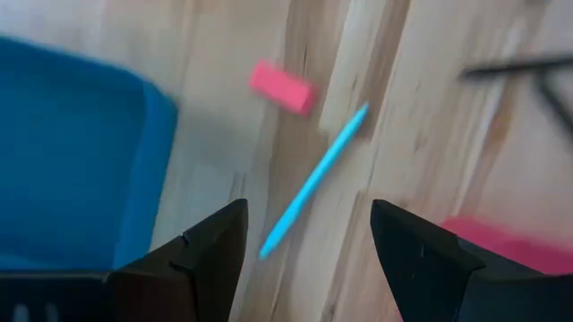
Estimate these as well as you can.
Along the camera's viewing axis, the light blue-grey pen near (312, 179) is 23.0 centimetres out.
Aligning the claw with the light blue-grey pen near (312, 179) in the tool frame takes 0.9 centimetres right and 3.5 centimetres down.
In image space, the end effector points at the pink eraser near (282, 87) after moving up.
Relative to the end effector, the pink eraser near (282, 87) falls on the left.
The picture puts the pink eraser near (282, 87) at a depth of 22.2 centimetres.
